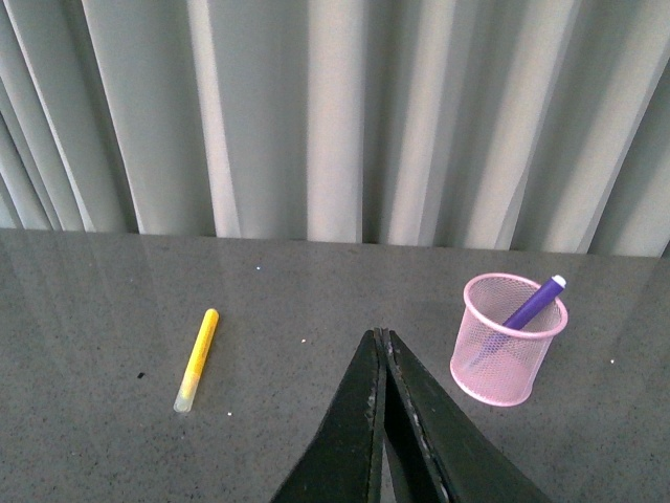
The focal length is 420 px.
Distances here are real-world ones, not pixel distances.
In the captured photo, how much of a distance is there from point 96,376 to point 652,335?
2.061 ft

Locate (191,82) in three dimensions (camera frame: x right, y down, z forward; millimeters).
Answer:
(-202, -246, 583)

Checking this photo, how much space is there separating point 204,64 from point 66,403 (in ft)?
1.352

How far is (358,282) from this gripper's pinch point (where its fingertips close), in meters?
0.475

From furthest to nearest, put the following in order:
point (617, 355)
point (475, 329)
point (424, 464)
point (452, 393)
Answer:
1. point (617, 355)
2. point (452, 393)
3. point (475, 329)
4. point (424, 464)

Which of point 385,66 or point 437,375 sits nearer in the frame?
point 437,375

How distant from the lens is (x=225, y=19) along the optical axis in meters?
0.492

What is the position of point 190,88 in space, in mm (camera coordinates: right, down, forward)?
(-205, -239, 588)

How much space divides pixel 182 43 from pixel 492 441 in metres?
0.594

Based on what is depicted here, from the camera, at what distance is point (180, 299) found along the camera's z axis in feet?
1.737

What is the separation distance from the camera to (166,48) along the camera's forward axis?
0.545 meters

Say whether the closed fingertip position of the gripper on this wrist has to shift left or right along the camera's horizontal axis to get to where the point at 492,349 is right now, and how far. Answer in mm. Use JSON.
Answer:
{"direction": "right", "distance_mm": 131}

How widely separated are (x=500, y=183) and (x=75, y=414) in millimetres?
582

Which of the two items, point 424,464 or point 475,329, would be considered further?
point 475,329

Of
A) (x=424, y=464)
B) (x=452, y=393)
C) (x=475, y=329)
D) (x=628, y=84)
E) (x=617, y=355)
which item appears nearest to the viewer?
(x=424, y=464)

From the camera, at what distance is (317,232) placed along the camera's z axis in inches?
26.24

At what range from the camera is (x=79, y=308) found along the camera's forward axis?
509 millimetres

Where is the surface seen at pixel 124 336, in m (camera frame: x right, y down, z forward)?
(-0.238, 0.089, 0.468)

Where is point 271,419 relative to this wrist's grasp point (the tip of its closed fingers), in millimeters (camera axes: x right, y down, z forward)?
(-67, 126, 277)

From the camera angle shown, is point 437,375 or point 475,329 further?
point 437,375

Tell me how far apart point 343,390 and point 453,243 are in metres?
0.659

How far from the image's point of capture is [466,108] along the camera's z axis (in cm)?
58.2

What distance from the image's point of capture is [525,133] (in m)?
0.548

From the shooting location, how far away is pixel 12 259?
0.603 metres

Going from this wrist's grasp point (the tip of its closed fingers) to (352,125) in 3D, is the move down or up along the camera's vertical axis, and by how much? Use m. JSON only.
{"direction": "up", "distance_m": 0.198}

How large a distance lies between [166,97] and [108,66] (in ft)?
0.263

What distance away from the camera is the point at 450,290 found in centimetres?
56.6
